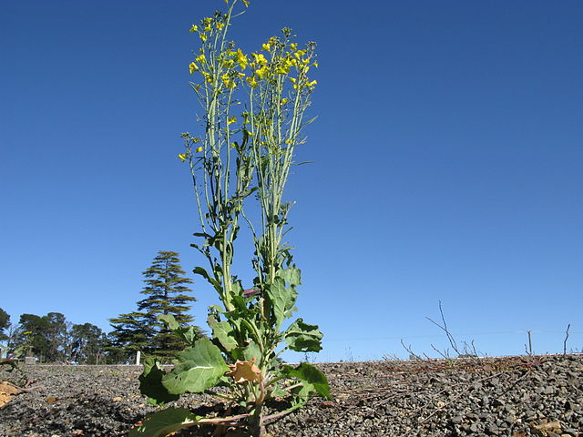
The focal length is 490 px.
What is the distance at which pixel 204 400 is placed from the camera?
4.29 metres

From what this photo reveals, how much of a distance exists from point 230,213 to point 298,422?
163 centimetres

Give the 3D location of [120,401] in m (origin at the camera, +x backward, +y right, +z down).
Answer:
(-4.54, -1.58, 1.69)

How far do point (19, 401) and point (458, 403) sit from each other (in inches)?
167

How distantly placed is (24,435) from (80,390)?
1.30 m

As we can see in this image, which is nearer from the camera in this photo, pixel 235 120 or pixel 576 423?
pixel 576 423

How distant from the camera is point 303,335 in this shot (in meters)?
3.41

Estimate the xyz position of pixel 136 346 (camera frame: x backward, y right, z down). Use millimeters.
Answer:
(-23922, -7561, 6231)

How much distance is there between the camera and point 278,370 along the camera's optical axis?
3.40m

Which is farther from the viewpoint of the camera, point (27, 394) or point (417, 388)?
point (27, 394)

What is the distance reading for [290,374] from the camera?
321 cm

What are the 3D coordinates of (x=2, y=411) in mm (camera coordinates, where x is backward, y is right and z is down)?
(-4668, -2747, 1839)

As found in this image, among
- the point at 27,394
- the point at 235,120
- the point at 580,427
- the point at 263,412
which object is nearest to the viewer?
the point at 580,427

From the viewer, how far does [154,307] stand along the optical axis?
26297 millimetres

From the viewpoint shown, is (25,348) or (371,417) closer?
(371,417)

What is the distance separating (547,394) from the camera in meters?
3.31

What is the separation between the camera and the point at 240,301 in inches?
128

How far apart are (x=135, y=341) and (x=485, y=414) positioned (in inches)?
976

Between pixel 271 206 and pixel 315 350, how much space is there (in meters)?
1.20

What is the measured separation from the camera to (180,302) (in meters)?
26.6

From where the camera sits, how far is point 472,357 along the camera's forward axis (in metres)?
4.62

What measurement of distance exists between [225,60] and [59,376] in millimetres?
4801

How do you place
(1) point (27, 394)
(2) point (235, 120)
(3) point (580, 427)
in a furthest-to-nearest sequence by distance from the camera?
(1) point (27, 394) → (2) point (235, 120) → (3) point (580, 427)
